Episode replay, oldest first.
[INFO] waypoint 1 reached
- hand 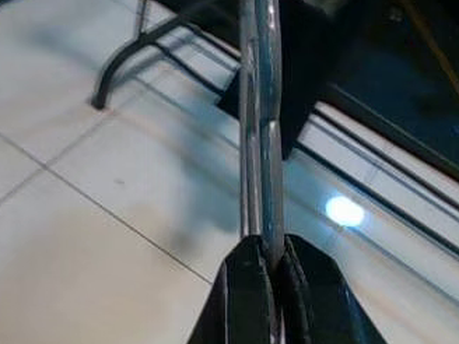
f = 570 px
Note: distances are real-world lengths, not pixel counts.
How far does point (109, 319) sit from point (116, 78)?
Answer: 21.0 inches
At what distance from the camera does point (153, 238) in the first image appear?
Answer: 39.0 inches
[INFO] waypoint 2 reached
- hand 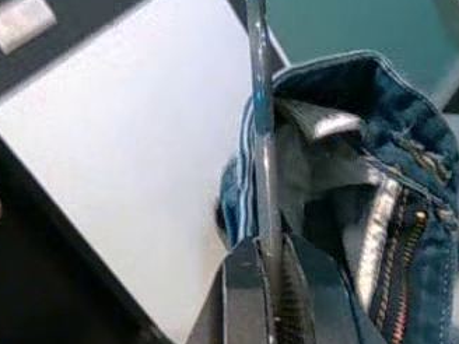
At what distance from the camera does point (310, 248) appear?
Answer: 3.9 inches
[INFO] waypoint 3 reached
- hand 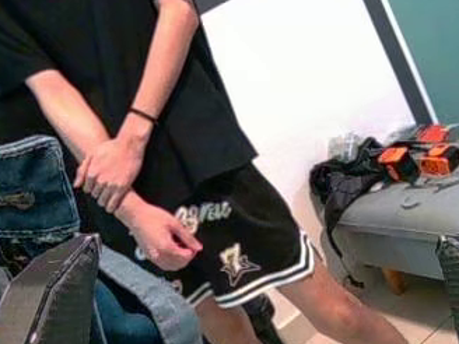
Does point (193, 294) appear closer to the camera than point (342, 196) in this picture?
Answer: Yes
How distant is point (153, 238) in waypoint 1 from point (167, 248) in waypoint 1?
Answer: 1.2 inches
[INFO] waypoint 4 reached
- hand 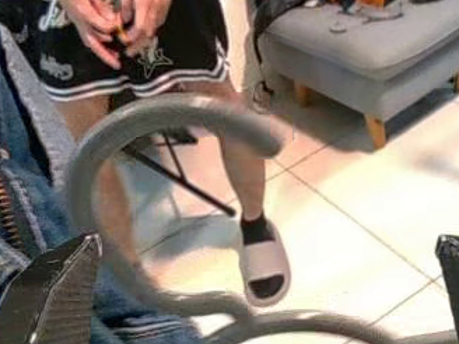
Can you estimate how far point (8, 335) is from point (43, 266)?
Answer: 0.7 inches
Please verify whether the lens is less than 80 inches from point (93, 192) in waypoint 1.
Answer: Yes
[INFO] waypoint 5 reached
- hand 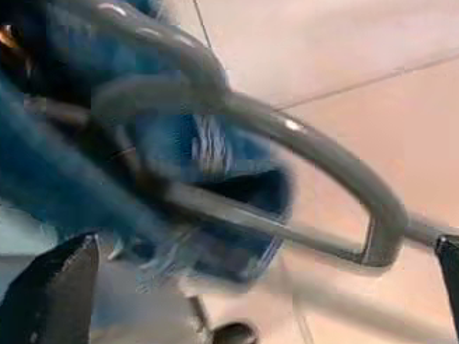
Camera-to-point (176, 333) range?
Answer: 21.9 inches
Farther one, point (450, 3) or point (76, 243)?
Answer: Point (450, 3)
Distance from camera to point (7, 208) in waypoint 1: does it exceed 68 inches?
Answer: No
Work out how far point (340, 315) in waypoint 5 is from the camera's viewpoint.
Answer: 34.8 inches
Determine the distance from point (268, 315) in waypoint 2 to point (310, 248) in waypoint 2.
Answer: 0.8 inches
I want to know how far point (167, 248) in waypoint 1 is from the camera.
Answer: 38.7 inches
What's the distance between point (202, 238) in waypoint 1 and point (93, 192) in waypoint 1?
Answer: 8.4 inches
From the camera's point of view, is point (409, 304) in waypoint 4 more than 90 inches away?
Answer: No
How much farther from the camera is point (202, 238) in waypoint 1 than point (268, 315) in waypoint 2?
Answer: 36.6 inches
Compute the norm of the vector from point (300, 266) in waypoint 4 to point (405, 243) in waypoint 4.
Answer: 8.9 inches
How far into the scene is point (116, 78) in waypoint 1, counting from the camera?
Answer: 47.2 inches
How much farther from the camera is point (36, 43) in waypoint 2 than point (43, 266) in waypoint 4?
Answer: 43.3 inches
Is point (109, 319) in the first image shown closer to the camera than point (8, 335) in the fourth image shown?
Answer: No
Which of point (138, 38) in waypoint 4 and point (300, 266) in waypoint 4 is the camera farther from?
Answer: Point (300, 266) in waypoint 4
